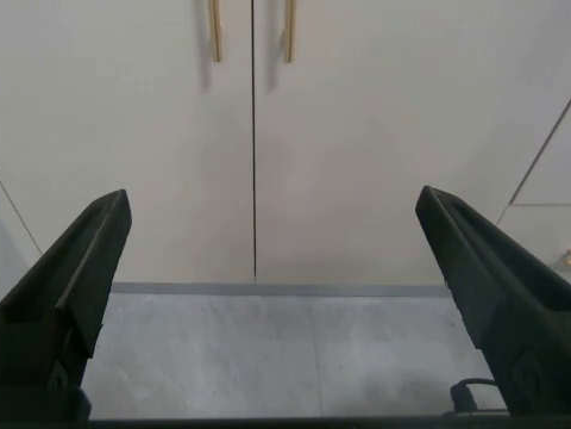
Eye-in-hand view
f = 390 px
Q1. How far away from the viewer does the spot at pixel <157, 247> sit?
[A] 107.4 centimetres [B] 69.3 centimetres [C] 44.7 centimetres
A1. [B]

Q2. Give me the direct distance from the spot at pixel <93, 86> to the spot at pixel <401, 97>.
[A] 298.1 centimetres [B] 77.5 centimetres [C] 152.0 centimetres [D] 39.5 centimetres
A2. [D]

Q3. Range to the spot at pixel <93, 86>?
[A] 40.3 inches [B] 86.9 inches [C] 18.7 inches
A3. [C]

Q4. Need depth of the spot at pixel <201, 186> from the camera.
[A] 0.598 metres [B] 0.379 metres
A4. [A]

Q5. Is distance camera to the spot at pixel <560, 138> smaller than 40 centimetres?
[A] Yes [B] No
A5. [B]

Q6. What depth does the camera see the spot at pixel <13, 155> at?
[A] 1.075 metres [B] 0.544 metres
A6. [B]

